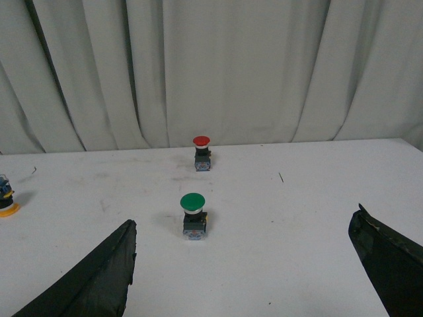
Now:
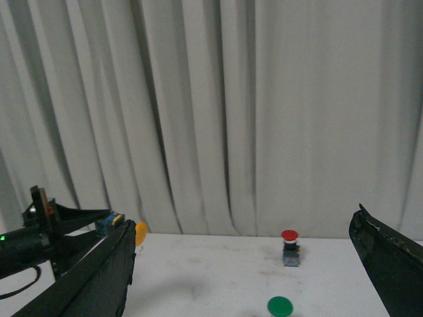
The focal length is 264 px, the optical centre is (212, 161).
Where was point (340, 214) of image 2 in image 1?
[248, 121]
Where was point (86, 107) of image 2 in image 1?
out of view
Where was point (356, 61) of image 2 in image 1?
out of view
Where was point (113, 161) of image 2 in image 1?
out of view
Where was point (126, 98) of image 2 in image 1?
out of view
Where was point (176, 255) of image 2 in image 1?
[80, 172]
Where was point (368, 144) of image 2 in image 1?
[278, 46]
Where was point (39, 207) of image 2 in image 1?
out of view
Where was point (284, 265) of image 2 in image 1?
[196, 170]
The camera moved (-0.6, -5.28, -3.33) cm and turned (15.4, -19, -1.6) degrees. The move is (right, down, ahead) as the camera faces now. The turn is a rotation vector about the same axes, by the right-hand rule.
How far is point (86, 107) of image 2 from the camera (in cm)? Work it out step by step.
Match in image 1: out of view, so can't triangulate
Depth by eye ≈ 73.5 cm
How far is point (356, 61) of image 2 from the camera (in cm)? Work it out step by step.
Match in image 1: out of view, so can't triangulate
Depth by eye ≈ 51.2 cm
